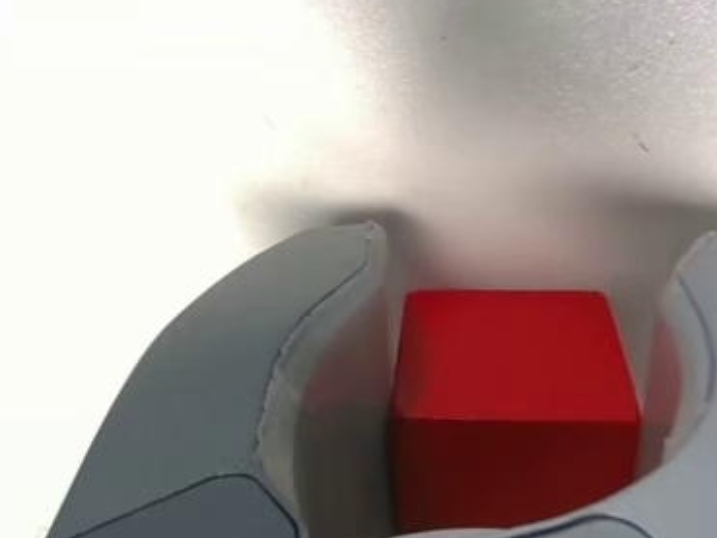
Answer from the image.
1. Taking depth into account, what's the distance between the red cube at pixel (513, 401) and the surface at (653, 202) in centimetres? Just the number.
4.8
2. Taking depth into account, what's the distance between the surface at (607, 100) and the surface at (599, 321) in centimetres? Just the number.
3.9
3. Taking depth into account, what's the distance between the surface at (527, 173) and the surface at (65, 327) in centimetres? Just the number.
10.6
